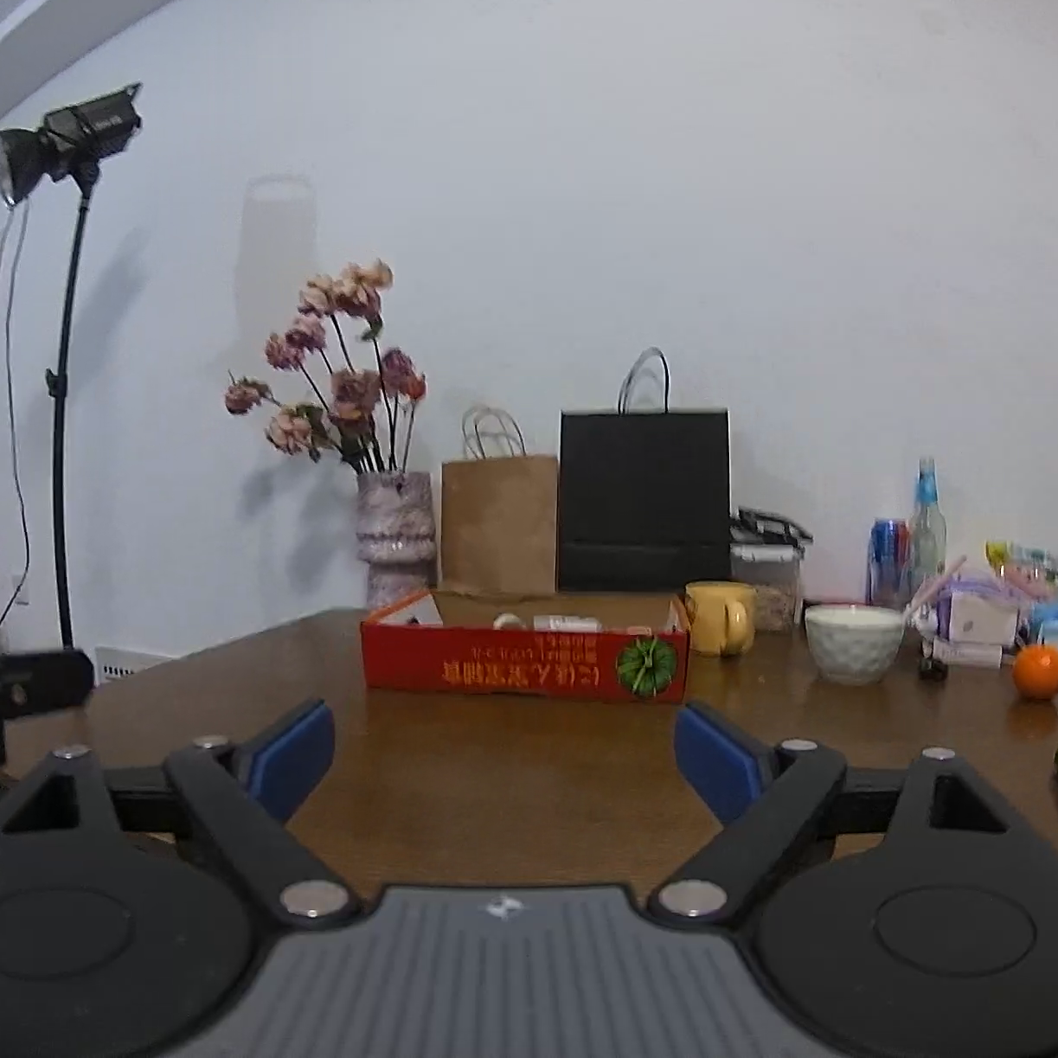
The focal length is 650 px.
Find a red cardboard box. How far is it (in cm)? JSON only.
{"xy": [430, 642], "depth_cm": 63.3}
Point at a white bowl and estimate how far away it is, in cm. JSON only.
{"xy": [853, 642], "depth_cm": 60.1}
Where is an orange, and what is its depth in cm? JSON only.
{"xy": [1041, 669], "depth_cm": 47.7}
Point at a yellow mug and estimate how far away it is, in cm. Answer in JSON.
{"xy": [719, 606], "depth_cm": 77.4}
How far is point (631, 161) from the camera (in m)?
0.97
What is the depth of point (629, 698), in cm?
60.2
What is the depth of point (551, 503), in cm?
100.2
